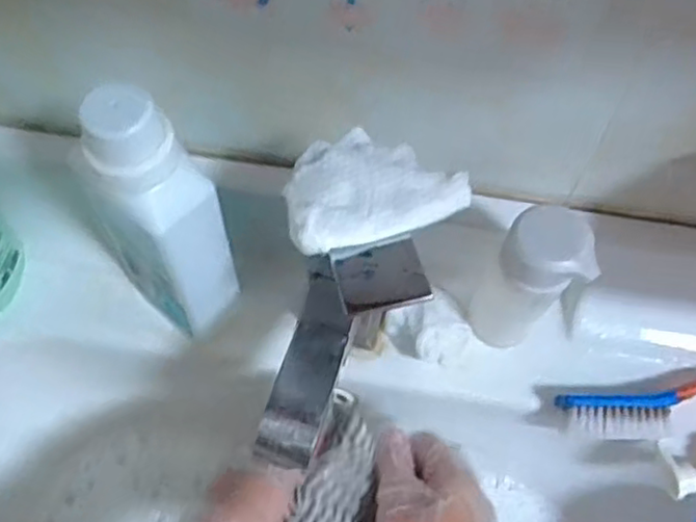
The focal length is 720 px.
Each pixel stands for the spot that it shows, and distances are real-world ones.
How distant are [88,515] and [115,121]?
13.85 inches

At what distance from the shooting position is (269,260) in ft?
1.597

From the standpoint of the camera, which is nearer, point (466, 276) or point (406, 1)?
point (406, 1)

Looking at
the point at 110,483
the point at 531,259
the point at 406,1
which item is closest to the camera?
the point at 406,1

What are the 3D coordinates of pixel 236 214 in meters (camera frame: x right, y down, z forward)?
(-0.074, -0.031, 0.474)

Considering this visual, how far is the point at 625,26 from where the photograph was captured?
34.1 cm

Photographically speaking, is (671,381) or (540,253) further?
(671,381)

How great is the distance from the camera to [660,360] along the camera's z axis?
497 mm

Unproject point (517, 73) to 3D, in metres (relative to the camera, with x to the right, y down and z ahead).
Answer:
(0.091, -0.100, 0.385)

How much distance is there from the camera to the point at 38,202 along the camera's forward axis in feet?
1.577

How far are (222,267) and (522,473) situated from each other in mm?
283

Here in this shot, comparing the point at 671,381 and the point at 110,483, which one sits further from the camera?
the point at 110,483

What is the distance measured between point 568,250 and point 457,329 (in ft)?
0.456

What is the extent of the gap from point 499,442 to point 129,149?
0.366 m

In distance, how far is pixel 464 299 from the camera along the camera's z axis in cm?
50.4

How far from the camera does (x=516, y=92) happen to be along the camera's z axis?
0.400m

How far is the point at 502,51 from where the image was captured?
371mm

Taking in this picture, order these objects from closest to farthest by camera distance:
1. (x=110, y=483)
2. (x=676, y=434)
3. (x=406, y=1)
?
(x=406, y=1), (x=676, y=434), (x=110, y=483)

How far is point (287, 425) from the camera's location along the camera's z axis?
34.7cm

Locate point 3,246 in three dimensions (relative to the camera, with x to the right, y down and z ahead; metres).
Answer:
(-0.219, -0.009, 0.457)

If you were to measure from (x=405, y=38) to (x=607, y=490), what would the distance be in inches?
13.73

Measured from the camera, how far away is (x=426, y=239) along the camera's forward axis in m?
0.503
